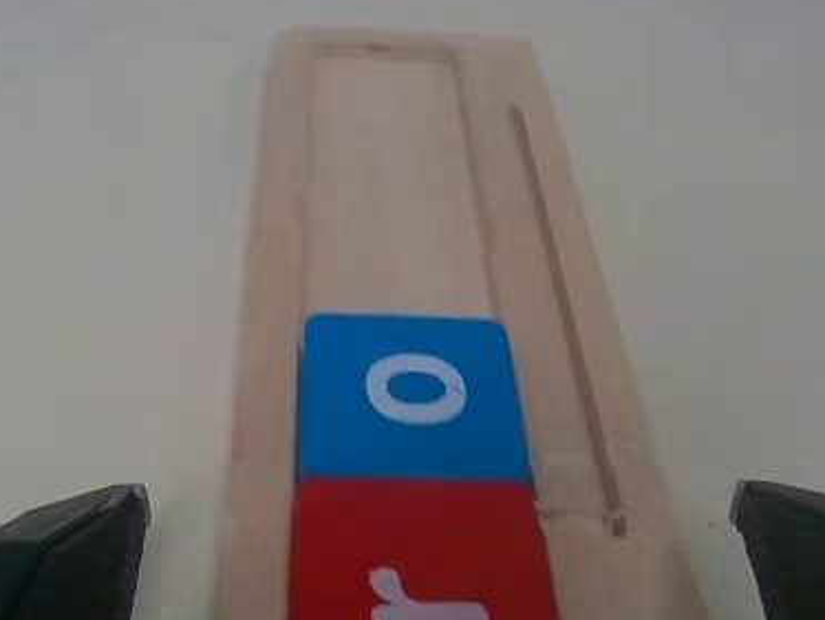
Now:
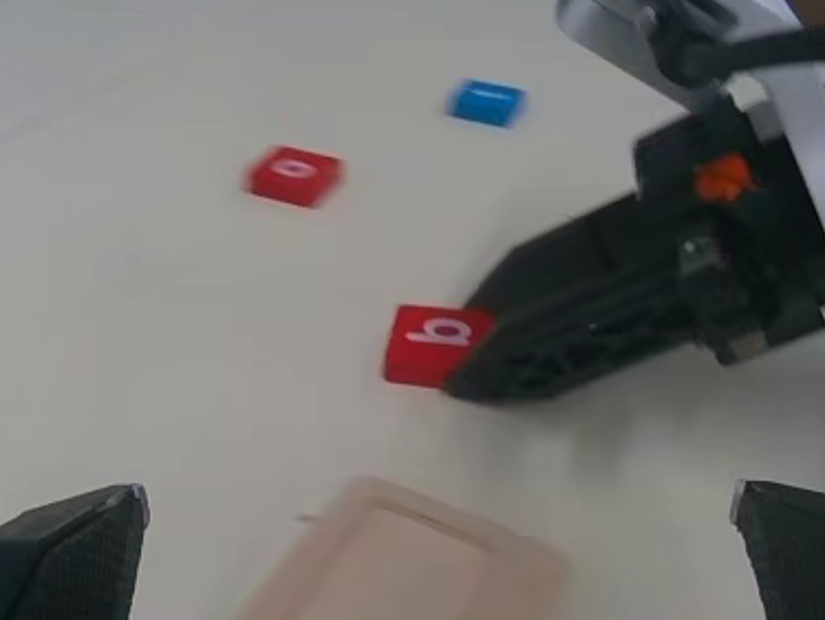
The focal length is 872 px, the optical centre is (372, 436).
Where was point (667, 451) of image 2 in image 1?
out of view
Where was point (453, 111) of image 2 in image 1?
out of view
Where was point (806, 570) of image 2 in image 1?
on the gripper
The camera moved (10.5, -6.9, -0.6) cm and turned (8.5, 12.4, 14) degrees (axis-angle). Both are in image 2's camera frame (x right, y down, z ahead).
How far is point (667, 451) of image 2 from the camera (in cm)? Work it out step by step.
In image 1: out of view, so can't triangulate
Depth ≈ 25.3 cm
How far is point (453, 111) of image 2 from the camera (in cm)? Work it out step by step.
In image 1: out of view, so can't triangulate
Depth ≈ 43.4 cm
